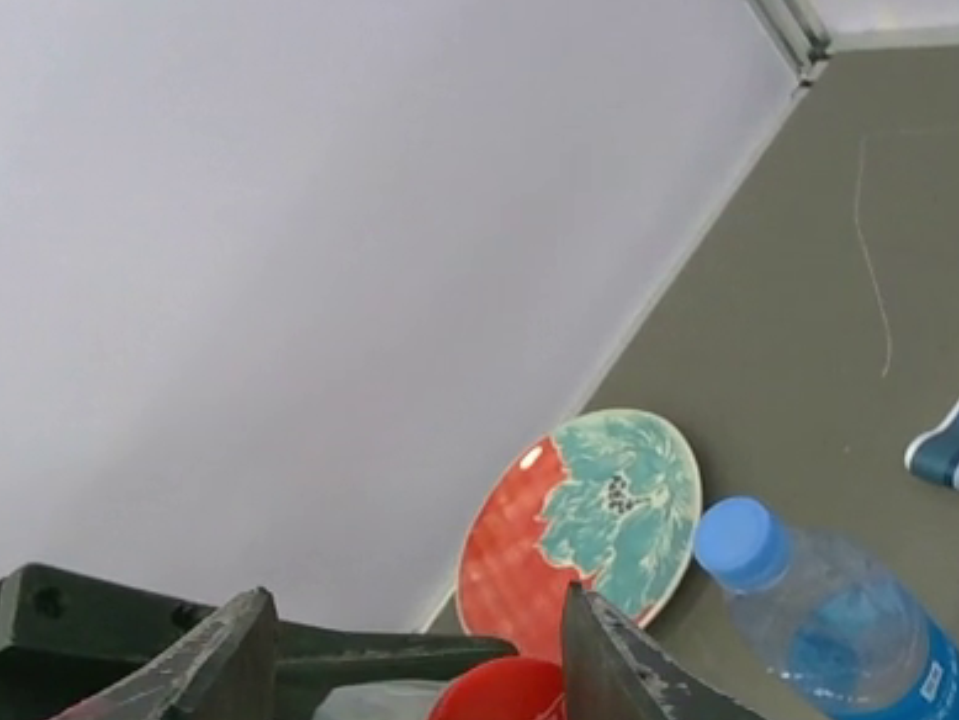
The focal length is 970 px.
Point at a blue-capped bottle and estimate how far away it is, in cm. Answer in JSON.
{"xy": [859, 639], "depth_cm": 38.6}
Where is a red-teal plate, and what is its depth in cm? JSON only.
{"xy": [580, 533], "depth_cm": 72.5}
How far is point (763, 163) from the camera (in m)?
0.817
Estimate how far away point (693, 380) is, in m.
0.741
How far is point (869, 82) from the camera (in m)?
0.777
